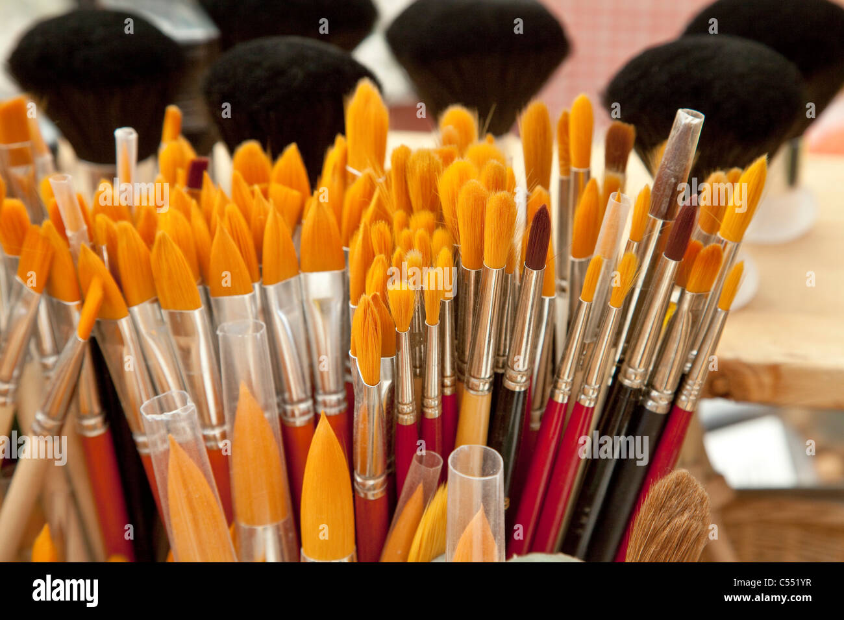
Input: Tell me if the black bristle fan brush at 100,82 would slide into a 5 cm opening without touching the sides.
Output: No
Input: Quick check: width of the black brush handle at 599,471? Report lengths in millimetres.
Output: 8 mm or so.
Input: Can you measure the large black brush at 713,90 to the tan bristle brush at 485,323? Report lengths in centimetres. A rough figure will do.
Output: My estimate is 14 cm.
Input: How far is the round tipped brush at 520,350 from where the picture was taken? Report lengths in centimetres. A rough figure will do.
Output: About 38 cm from the camera.
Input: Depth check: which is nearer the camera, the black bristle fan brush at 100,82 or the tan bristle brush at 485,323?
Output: Should be the tan bristle brush.
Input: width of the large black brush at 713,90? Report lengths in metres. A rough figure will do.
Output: Something like 0.07 m.
